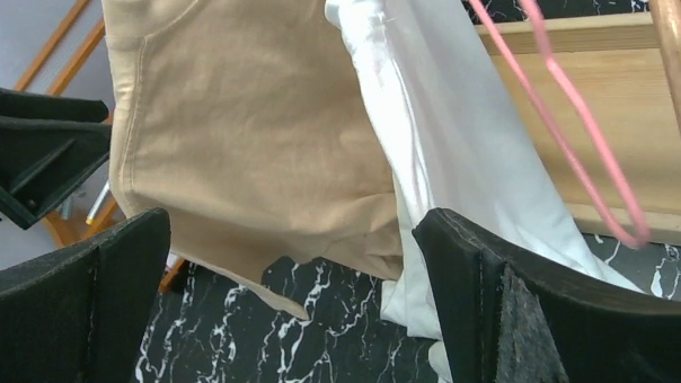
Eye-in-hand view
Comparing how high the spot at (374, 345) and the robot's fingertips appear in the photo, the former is lower.
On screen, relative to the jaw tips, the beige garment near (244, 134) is higher.
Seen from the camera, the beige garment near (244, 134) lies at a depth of 14.3 in.
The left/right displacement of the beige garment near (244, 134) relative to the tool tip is 2.0 in left.
